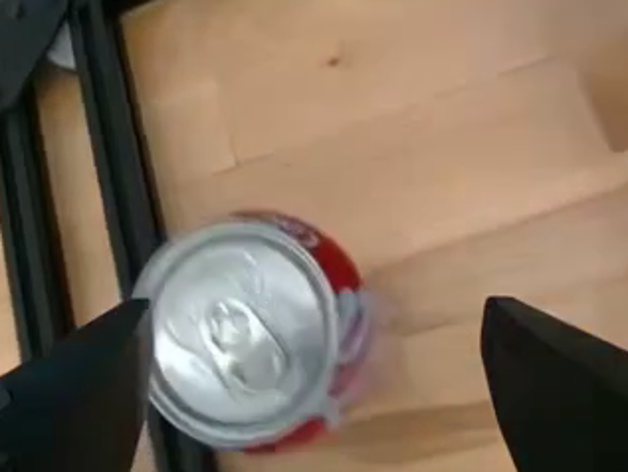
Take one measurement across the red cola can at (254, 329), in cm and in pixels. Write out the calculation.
Real size ≈ 6.1 cm
Endpoints: (239, 217), (270, 447)
Size in pixels = √((270 - 239)² + (447 - 217)²) = 232 px
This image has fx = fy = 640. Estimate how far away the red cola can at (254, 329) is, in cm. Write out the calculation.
Depth = focal length × real size / size in pixels = 640 × 6.1 / 232 = 16.8 cm
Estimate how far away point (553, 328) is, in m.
0.090
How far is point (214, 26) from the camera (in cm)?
32.5
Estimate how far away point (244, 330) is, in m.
0.166
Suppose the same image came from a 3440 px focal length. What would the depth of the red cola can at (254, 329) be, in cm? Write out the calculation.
Depth = focal length × real size / size in pixels = 3440 × 6.1 / 232 = 90.4 cm
